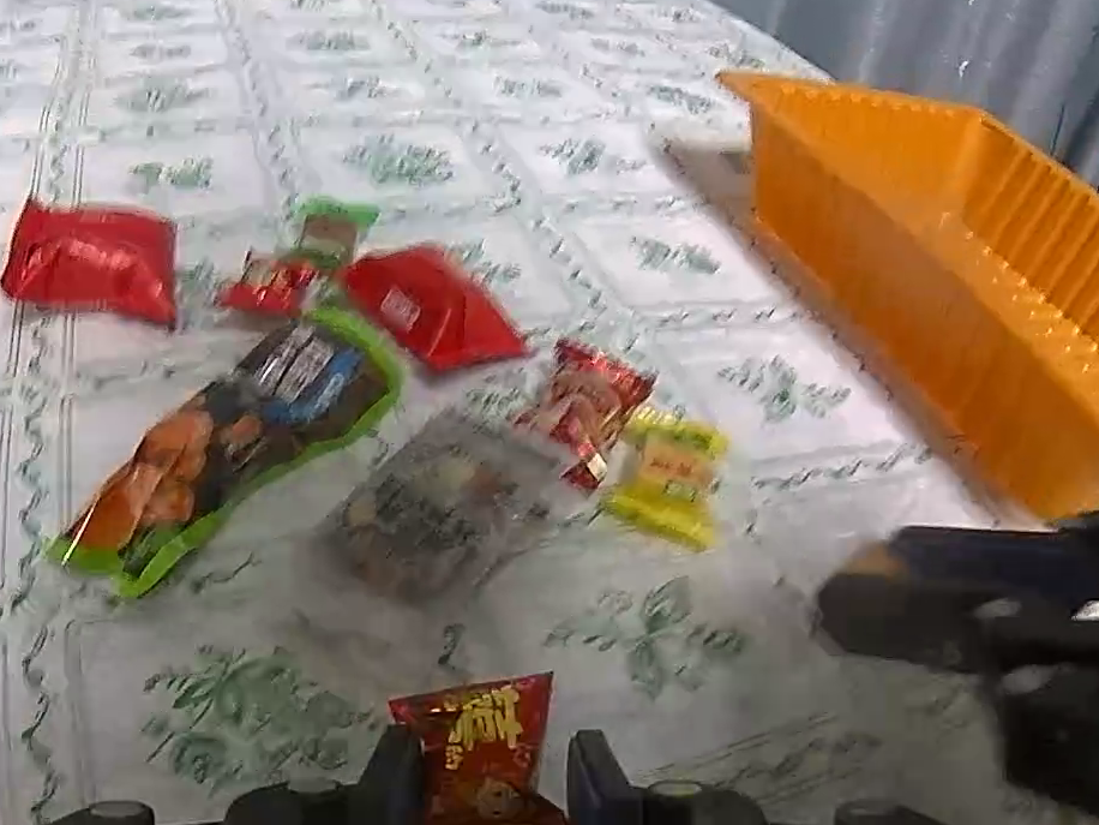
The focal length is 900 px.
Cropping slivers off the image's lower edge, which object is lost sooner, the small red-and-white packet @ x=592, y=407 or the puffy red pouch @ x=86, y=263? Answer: the small red-and-white packet
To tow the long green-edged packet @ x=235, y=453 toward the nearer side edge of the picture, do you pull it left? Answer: yes
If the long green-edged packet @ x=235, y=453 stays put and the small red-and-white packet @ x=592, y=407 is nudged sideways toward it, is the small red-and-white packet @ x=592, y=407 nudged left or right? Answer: left
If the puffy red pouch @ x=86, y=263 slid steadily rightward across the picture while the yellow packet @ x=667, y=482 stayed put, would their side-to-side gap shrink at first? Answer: yes
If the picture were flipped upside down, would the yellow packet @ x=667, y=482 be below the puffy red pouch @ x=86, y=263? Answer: no
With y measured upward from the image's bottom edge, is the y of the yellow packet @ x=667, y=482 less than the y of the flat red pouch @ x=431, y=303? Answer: yes
